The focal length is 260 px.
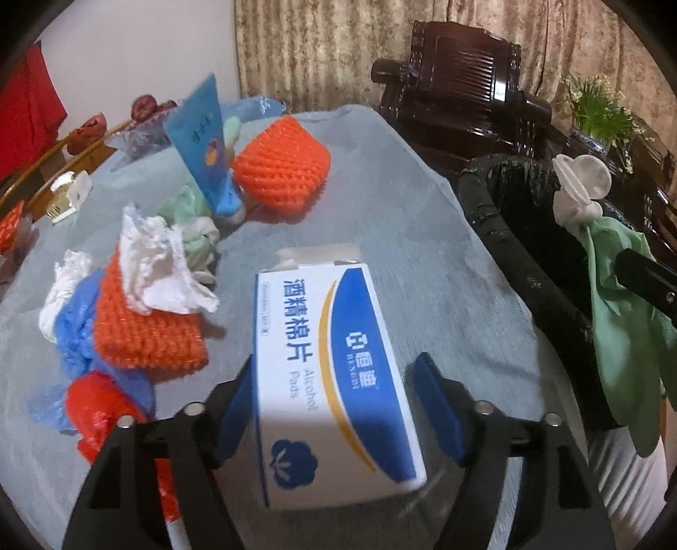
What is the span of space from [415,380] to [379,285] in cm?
6.6

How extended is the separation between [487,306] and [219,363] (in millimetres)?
156

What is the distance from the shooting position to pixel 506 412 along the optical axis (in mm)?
101

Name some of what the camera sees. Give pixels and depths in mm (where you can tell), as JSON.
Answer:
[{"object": "blue tube", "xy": [203, 140], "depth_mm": 114}, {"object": "glove", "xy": [622, 305]}, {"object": "grey-clothed table", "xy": [431, 253], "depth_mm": 169}, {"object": "red bag", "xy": [93, 406]}]

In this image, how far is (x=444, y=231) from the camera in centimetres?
17.2

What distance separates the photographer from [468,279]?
14.8 cm

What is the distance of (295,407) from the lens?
0.08 metres

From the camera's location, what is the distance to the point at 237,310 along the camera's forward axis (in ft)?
0.49

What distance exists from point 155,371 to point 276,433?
0.10 metres

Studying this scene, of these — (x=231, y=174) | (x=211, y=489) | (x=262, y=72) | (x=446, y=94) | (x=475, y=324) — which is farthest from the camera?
(x=262, y=72)

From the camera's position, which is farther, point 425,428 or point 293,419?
point 425,428

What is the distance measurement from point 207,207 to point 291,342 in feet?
0.39

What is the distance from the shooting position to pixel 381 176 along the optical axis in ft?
0.75

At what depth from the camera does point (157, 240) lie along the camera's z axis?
0.11 m

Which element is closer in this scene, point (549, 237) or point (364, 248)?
point (364, 248)

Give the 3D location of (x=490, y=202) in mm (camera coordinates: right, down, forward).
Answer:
(118, -66, 169)

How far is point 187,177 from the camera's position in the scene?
0.910 feet

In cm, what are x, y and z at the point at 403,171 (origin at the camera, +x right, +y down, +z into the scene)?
(6.0, -10.7, 21.7)
